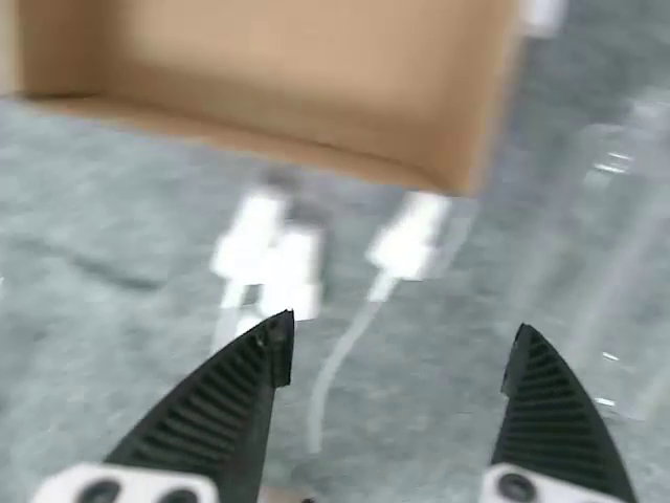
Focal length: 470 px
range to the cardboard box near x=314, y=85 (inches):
7.6
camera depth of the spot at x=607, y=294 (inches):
8.8
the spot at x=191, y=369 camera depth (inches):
9.3
